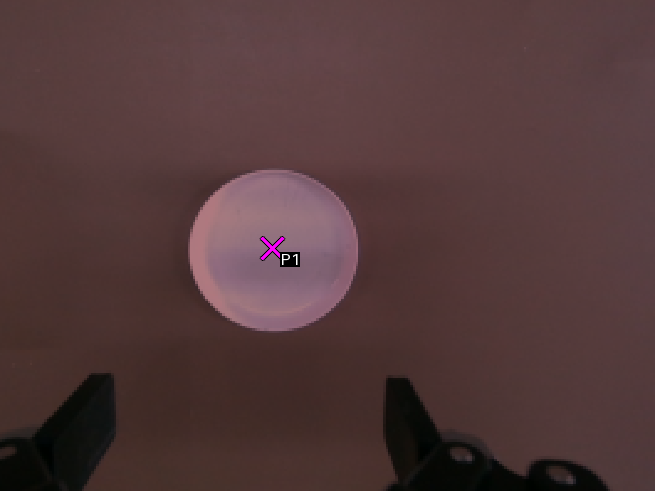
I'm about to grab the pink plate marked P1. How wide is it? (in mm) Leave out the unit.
186
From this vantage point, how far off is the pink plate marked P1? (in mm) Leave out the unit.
519
